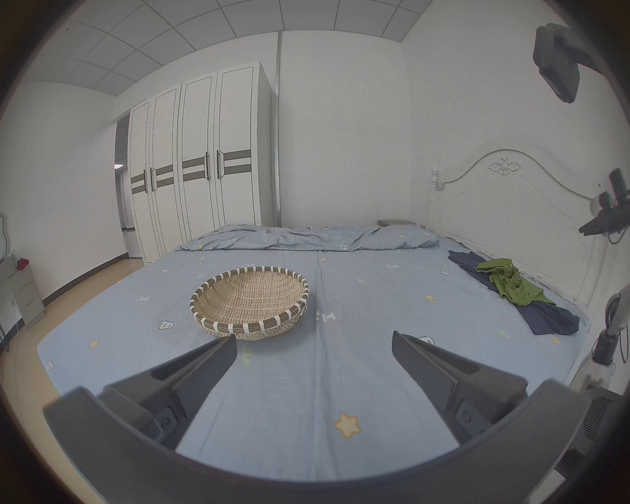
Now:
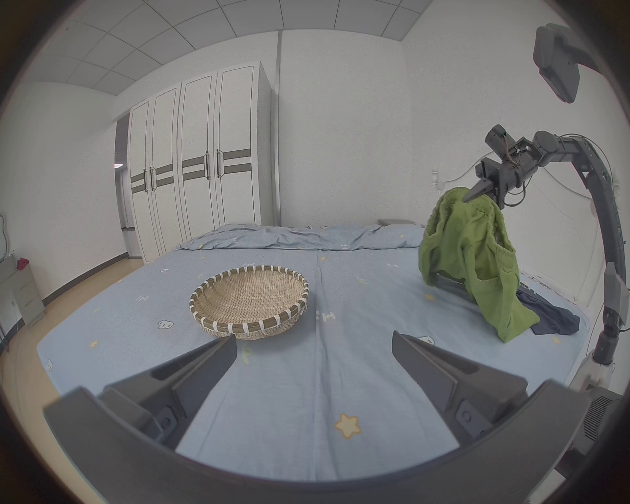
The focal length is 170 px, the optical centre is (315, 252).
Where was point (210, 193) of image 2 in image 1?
[211, 194]
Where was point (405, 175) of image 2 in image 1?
[405, 176]
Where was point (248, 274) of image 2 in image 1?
[248, 275]
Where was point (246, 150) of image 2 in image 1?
[246, 150]
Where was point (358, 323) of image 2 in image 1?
[357, 323]
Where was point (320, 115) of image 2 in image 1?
[320, 116]
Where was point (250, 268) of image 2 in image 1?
[250, 268]
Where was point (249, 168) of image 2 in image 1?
[249, 169]
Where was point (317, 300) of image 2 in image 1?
[317, 300]
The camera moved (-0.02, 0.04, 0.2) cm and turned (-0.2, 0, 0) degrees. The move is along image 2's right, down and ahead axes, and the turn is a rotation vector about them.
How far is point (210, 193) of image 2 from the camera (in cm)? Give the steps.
Same point in image 1: (211, 194)
Lens distortion: too large to triangulate
Depth ≈ 127.5 cm
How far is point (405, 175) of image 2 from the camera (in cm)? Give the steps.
Same point in image 1: (405, 176)
Lens distortion: too large to triangulate
Depth ≈ 175.5 cm
